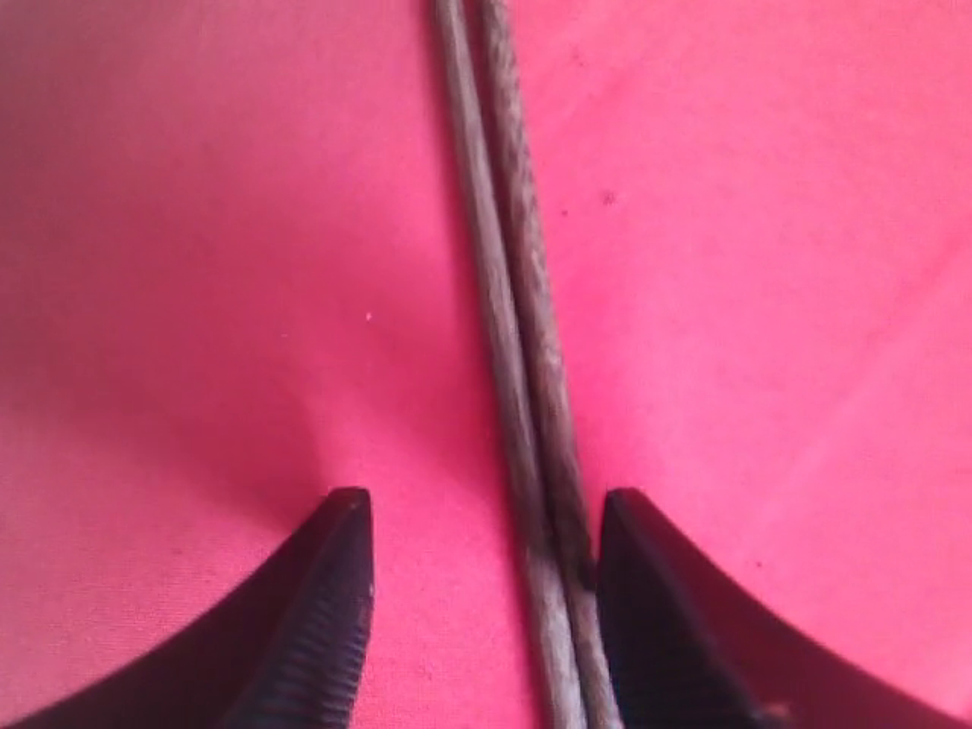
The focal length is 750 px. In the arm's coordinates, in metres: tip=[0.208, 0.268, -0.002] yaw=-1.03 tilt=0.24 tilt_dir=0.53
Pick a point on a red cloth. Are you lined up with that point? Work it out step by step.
Red cloth: at (240, 334)
Going straight down, the gripper lands at: (478, 504)
Error right in the picture ≈ -0.042 m
Error up in the picture ≈ 0.030 m
Picture right, in the arm's axes = (cos(yaw), sin(yaw)) = (cos(-1.03), sin(-1.03)) = (0.515, -0.857)
Picture up, in the arm's axes = (-sin(yaw), cos(yaw)) = (0.857, 0.515)
Move = error right × picture right + error up × picture up = -0.042 × (0.515, -0.857) + 0.030 × (0.857, 0.515) = (0.004, 0.051) m
Goal = tip + move = (0.208, 0.268) + (0.004, 0.051) = (0.212, 0.319) m
Length of the move = √(0.004² + 0.051²) = 0.051 m
Lined up (within 0.02 m)? 0.051 ≥ 0.02, so no
